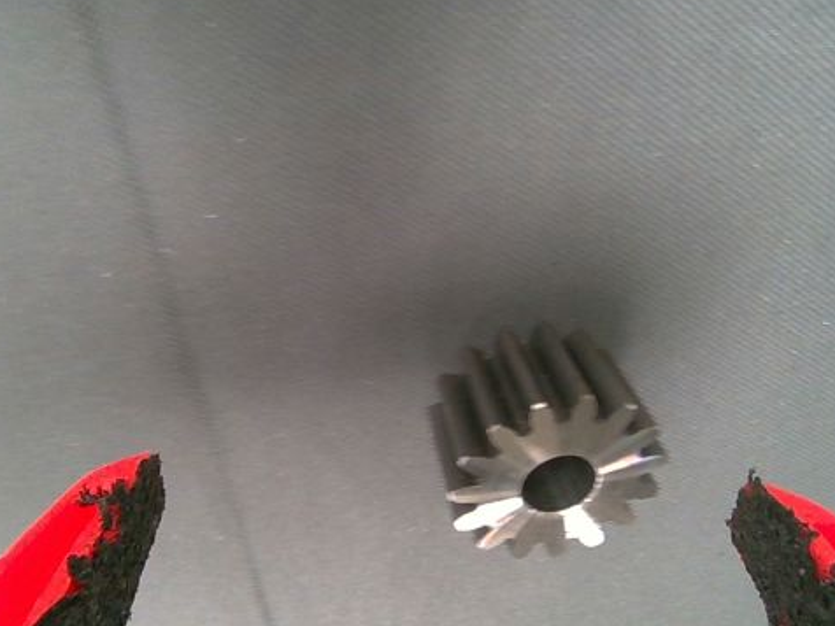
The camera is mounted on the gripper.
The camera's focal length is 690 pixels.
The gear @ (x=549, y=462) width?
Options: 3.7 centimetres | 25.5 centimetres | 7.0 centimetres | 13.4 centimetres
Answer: 3.7 centimetres
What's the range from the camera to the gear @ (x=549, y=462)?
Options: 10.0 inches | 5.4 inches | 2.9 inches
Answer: 5.4 inches
